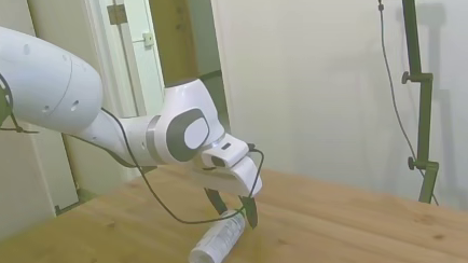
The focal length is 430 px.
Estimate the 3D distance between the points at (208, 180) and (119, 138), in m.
0.226
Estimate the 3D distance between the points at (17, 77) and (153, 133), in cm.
27.6
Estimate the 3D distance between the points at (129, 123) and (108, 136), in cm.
5.5
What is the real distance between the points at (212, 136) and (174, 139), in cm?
11.7
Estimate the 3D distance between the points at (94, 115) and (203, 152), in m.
0.278
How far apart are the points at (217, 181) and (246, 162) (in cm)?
9.8
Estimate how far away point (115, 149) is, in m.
0.774
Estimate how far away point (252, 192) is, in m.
0.828
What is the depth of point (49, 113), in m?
0.554
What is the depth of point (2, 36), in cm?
50.0
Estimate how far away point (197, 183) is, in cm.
94.9
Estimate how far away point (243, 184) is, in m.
0.832
